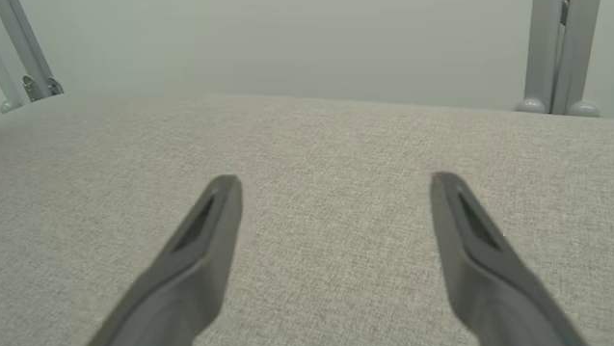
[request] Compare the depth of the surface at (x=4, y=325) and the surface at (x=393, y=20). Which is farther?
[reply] The surface at (x=393, y=20) lies farther out.
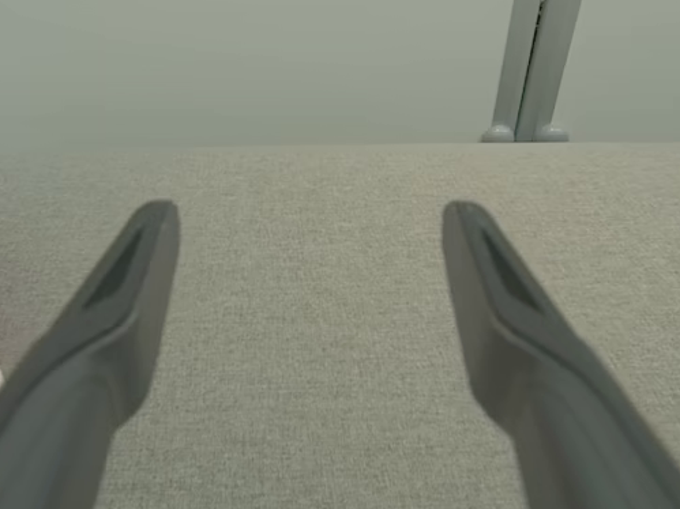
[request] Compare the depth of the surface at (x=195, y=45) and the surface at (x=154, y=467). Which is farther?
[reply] The surface at (x=195, y=45) lies farther out.
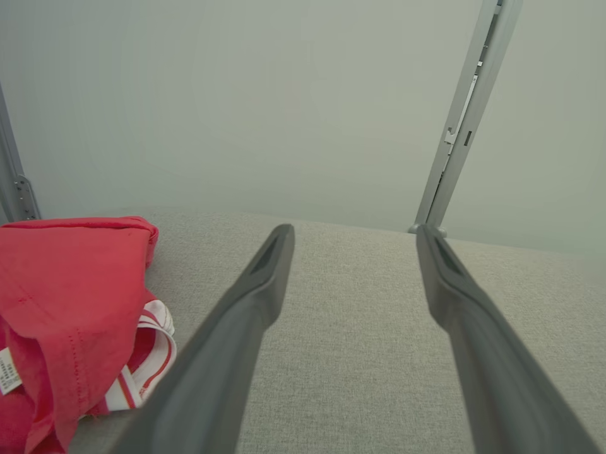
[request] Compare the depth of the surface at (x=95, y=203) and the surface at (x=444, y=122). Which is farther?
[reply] The surface at (x=95, y=203) lies farther out.
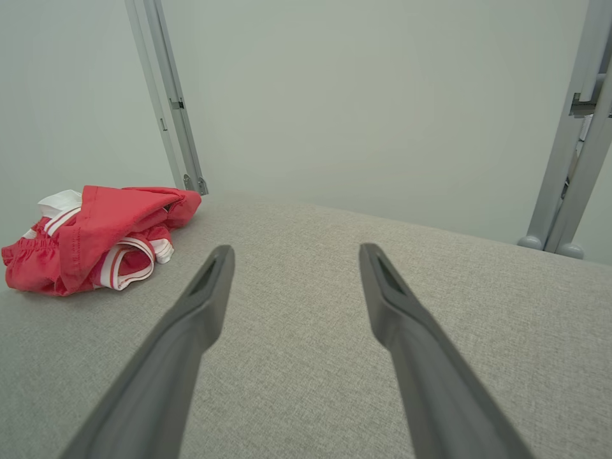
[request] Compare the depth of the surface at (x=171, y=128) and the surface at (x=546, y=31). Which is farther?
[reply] The surface at (x=171, y=128) lies farther out.
